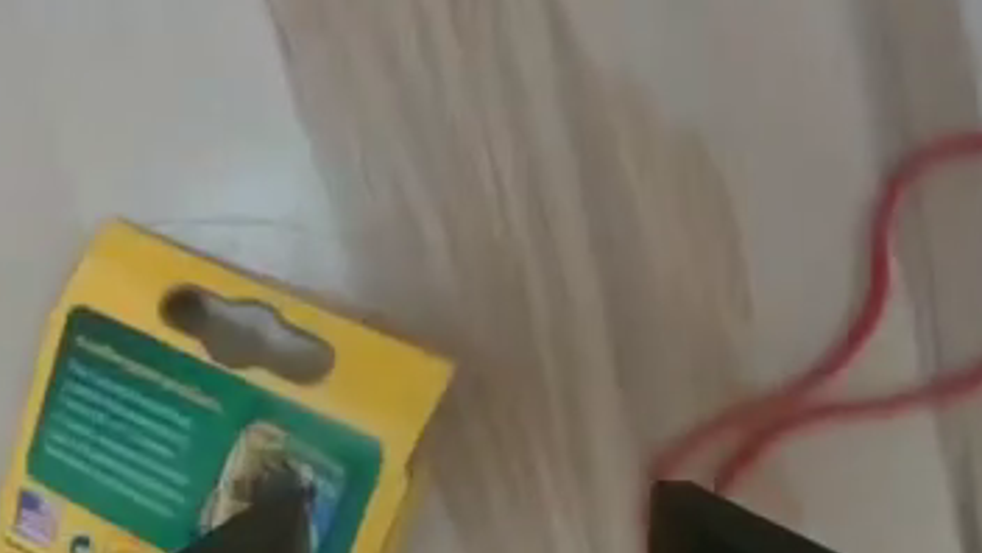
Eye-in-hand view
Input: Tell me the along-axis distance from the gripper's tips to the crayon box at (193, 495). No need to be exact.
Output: Approximately 0.04 meters.
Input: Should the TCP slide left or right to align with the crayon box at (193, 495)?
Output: Left, judging by the image.
